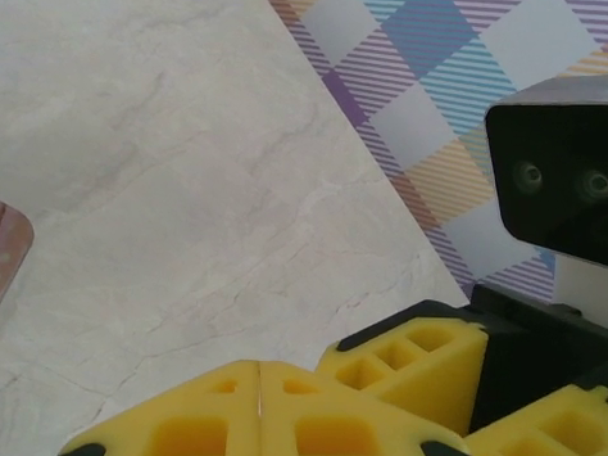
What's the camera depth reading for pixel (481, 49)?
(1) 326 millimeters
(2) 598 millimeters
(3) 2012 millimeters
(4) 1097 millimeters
(2)
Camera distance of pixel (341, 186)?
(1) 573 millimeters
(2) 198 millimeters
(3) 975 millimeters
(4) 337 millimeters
(1)
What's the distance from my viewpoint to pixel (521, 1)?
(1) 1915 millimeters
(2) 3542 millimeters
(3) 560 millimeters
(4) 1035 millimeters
(3)
